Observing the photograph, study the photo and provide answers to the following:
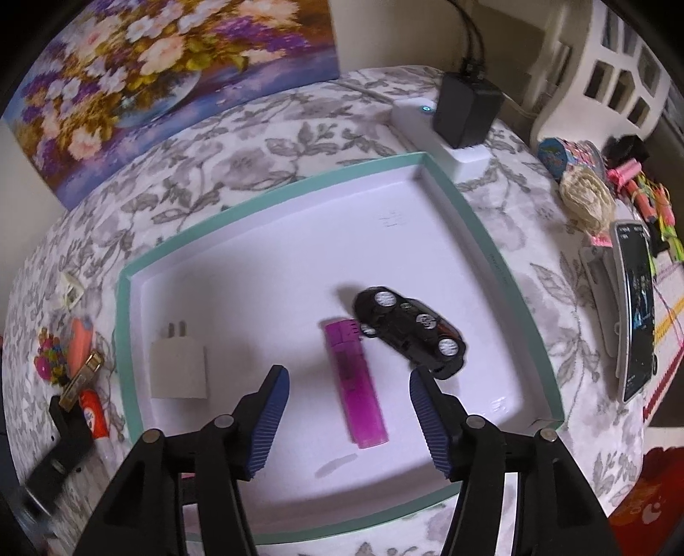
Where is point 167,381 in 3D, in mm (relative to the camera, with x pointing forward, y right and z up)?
(141, -121, -54)

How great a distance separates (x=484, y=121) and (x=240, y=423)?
0.26 meters

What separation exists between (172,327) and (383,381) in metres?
0.17

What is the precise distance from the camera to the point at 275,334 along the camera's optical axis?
175mm

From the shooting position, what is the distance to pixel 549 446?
0.182ft

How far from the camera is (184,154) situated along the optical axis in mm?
262

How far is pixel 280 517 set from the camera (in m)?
0.13

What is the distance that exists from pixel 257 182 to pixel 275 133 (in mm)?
79

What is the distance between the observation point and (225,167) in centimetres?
23.9

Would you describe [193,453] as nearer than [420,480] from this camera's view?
Yes

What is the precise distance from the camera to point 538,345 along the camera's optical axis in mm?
136

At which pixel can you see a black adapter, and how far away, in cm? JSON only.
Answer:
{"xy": [463, 109], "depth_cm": 15.0}

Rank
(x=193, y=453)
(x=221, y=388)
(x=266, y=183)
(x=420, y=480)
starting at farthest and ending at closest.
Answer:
1. (x=266, y=183)
2. (x=221, y=388)
3. (x=420, y=480)
4. (x=193, y=453)

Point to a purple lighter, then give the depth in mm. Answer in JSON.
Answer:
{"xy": [354, 385], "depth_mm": 153}

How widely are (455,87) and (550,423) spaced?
10.07 inches

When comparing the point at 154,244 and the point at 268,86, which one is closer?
the point at 154,244

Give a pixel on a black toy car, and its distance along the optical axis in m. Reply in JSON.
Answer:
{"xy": [410, 331], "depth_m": 0.139}

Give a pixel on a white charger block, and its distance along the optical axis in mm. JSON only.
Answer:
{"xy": [178, 373], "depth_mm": 143}

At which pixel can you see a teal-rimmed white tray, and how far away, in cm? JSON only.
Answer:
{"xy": [491, 252], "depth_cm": 16.2}

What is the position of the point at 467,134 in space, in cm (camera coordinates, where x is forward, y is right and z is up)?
(17.1, 10.1, 13.9)

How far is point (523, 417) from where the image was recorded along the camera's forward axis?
14.3 cm

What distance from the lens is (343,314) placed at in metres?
0.18

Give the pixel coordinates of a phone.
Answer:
(637, 308)
